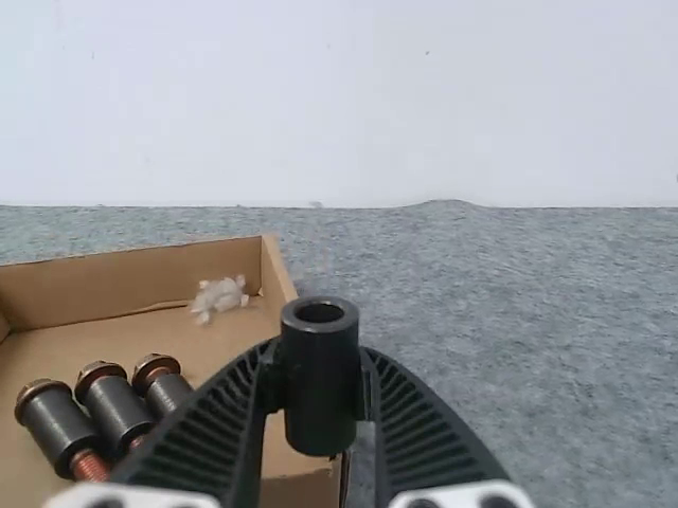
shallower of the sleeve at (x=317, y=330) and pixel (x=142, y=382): The sleeve at (x=317, y=330)
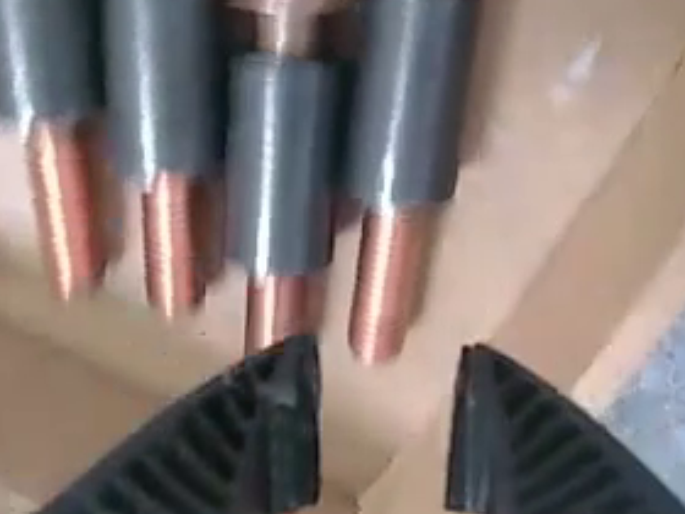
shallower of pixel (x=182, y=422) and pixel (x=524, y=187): Pixel (x=182, y=422)
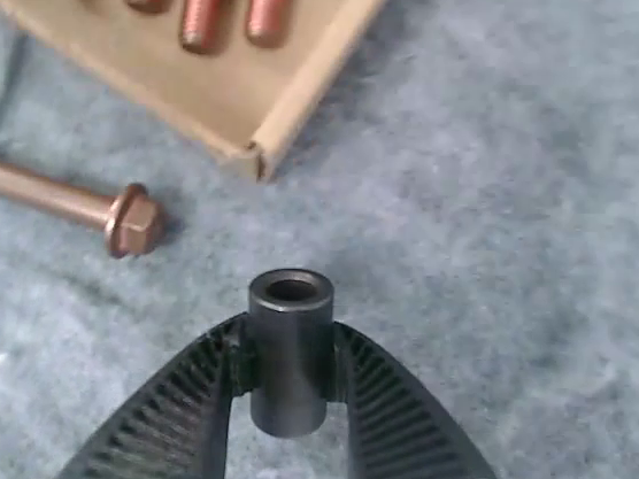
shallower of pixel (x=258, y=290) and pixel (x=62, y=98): Pixel (x=258, y=290)
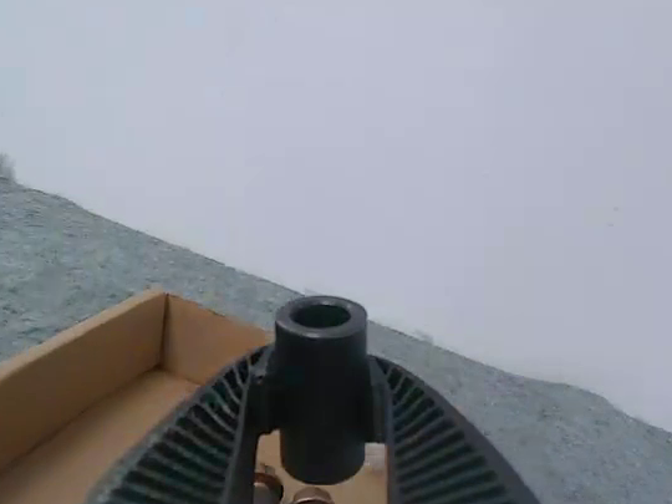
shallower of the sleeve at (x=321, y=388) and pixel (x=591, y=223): The sleeve at (x=321, y=388)
